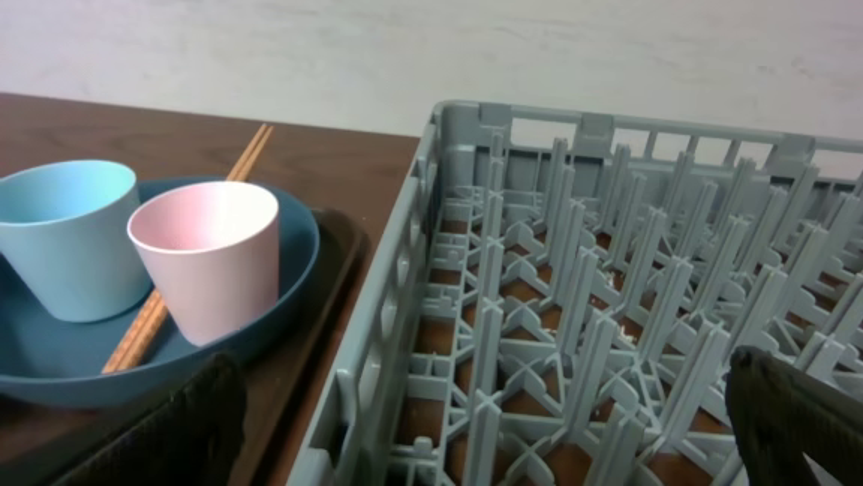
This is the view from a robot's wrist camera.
Say someone nudges the light blue cup straight toward the middle of the picture. Would it slide left or right? -> right
Counting pixel columns from the left edge, does the light blue cup come before the middle column? -> yes
